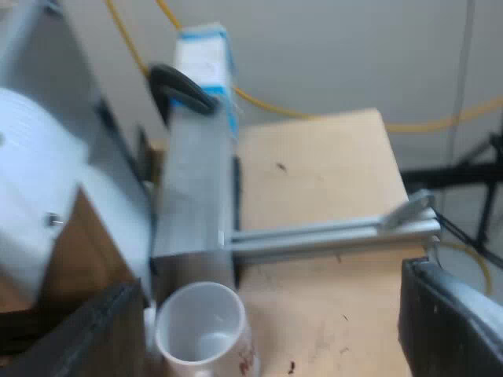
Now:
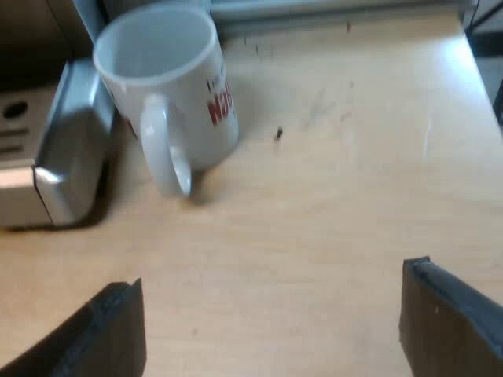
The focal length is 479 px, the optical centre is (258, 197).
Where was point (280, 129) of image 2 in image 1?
[293, 363]
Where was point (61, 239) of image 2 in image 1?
out of view
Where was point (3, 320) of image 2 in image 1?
out of view
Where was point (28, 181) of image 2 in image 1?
out of view
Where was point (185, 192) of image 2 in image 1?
out of view
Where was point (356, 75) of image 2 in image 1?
[349, 307]
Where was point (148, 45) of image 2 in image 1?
[191, 310]
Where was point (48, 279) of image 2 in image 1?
out of view
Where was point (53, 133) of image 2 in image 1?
out of view
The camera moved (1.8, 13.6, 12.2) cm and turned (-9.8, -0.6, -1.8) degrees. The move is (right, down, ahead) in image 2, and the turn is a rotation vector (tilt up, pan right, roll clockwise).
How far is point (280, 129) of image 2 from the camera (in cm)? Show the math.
In image 1: (293, 363)
Lens distortion: small
With the camera's turn undone = (293, 363) rotated by (9.8, 0.6, 1.8) degrees = (293, 277)
Shift in y = 277 - 129 = 148 px
Pixels from centre = 277 - 197 = 80 px
Depth = (focal length * move down - pixels from centre * move ahead) / shift = (479 * 13.6 - 80 * 12.2) / 148 = (6514.4 - 976) / 148 = 5538.4 / 148 = 37.4 cm
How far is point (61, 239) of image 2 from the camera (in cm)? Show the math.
In image 1: out of view, so can't triangulate
Depth ≈ 34.4 cm
